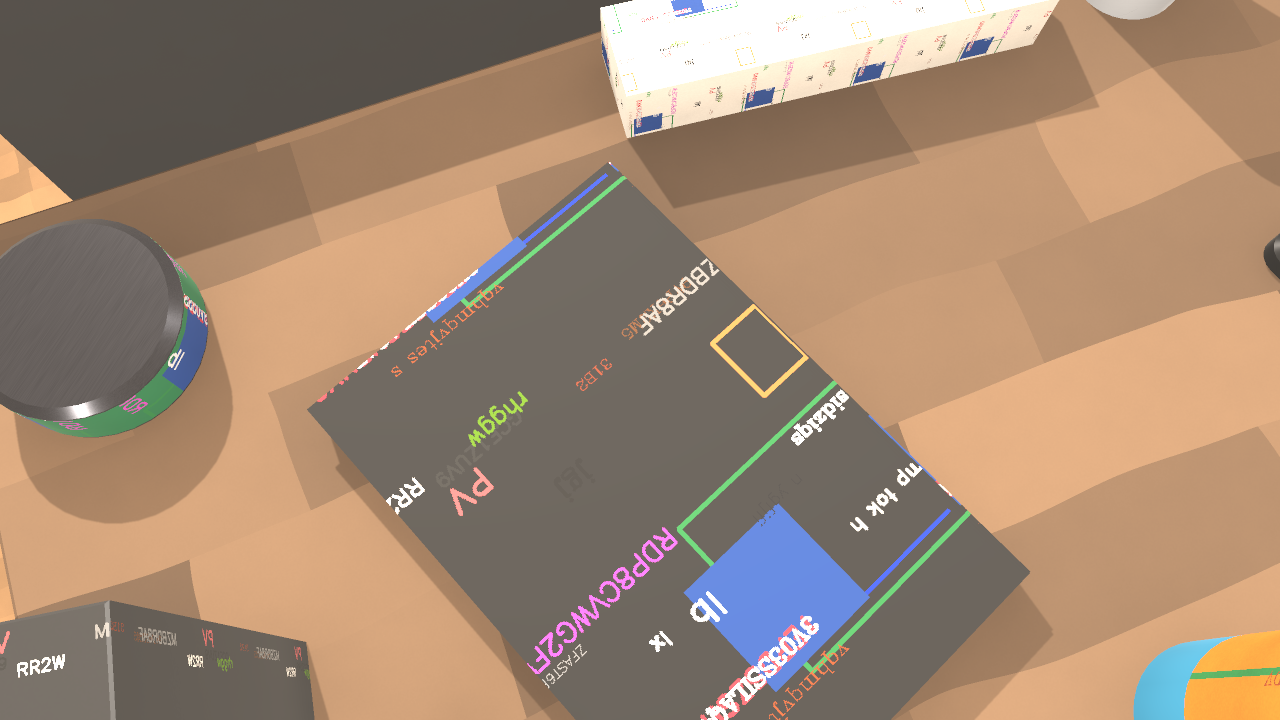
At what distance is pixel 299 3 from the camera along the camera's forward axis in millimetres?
604

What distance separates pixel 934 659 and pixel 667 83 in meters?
0.254

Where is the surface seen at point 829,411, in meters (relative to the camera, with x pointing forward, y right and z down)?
(0.430, 0.075, 0.021)

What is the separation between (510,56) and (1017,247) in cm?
38.6

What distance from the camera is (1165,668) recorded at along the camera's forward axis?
0.403 meters

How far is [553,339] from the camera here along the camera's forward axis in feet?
1.439

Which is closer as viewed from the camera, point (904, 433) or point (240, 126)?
point (904, 433)

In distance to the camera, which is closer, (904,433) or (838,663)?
(838,663)

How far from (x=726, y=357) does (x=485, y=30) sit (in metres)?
0.351

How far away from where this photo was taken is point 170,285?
0.428m

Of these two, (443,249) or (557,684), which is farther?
(443,249)

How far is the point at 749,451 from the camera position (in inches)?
16.74

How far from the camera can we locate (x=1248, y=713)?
337 mm

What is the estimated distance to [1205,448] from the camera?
1.465 feet

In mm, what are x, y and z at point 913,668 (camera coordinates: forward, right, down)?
(400, 101, 114)

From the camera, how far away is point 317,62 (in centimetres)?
65.5

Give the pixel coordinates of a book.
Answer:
(663, 484)

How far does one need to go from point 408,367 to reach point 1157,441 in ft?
1.013
